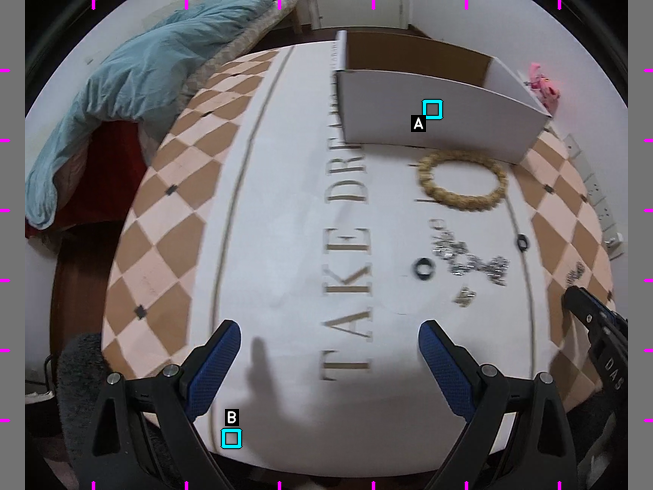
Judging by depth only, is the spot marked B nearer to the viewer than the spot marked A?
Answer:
yes
